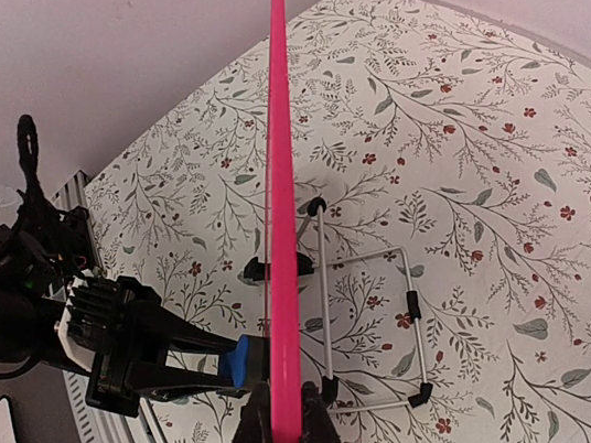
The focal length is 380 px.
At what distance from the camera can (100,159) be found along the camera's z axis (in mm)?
706

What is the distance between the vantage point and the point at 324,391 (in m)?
0.32

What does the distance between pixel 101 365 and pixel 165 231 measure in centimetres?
30.0

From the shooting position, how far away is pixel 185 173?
54.7 cm

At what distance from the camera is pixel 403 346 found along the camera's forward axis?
1.042ft

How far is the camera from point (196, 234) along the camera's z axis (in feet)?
1.57

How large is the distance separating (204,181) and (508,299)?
0.41m

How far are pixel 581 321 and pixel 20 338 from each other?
1.484 feet

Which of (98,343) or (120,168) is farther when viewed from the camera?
(120,168)

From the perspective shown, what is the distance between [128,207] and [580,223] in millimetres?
609

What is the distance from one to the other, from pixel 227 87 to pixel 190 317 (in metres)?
0.41

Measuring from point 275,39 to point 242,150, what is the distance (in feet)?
1.27

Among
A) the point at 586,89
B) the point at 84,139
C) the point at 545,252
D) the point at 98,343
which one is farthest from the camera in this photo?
the point at 84,139

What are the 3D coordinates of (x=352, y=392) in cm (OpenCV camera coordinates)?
(5.2, 15.4, 31.3)

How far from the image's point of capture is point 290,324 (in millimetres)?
82

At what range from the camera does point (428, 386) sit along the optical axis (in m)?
0.29

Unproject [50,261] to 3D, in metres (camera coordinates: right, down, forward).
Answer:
(-0.224, 0.039, 0.293)

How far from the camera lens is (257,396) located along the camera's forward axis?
0.08 metres

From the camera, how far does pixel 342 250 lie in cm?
39.0

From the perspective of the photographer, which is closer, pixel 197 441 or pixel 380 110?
pixel 197 441

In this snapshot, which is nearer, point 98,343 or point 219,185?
point 98,343

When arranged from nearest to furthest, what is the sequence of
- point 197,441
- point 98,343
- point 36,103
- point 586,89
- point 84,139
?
1. point 98,343
2. point 197,441
3. point 586,89
4. point 36,103
5. point 84,139

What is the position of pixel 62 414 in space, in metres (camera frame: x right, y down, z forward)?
(-0.315, 0.270, 0.399)
